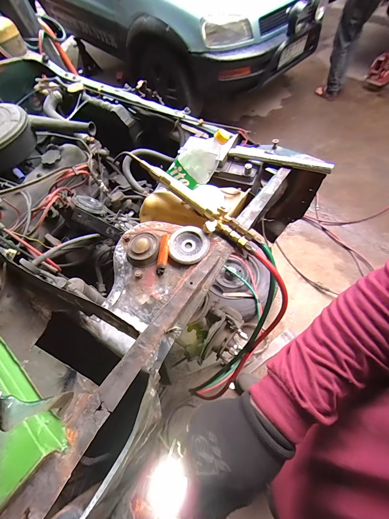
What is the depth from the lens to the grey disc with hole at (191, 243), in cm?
52.6
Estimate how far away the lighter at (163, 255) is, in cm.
51.7
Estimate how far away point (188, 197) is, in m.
0.538
